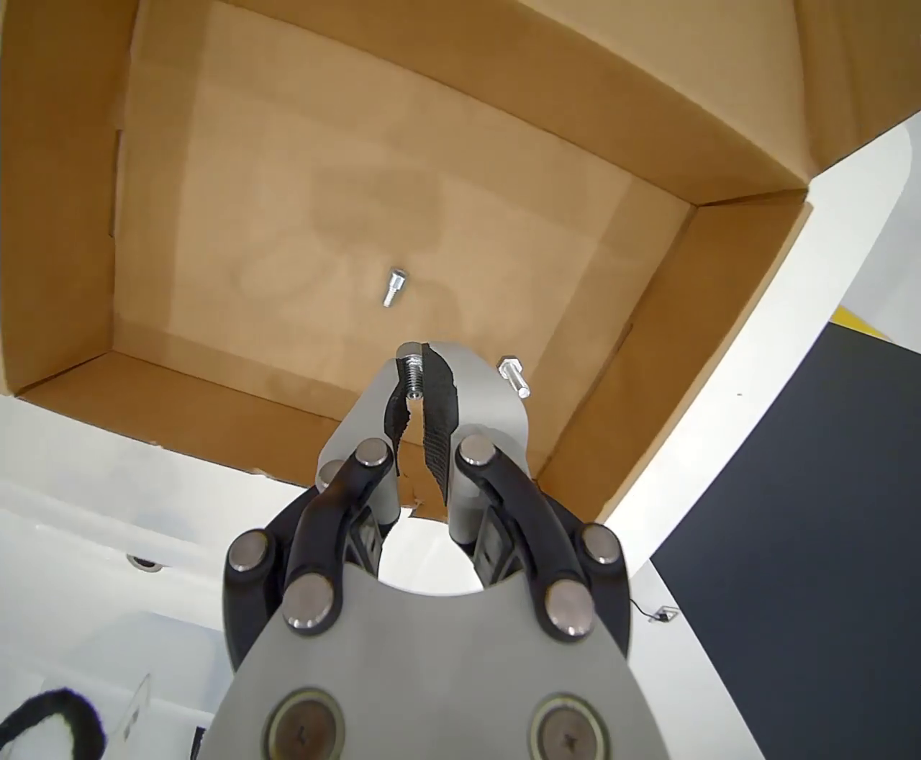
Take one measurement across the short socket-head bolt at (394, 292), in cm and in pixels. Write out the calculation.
Real size: about 2.2 cm
Endpoints: (391, 306), (400, 269)
Size in pixels = sqrt((400 - 391)^2 + (306 - 269)^2) = 38 px
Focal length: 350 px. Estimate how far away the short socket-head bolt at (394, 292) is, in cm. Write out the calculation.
Distance from the camera = focal length * real size / size in pixels = 350 * 2.2 / 38 = 20.3 cm
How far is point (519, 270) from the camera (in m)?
0.20
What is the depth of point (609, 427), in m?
0.20
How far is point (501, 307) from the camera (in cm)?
20.6
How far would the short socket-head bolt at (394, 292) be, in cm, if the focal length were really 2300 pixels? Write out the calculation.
Distance from the camera = focal length * real size / size in pixels = 2300 * 2.2 / 38 = 133.2 cm
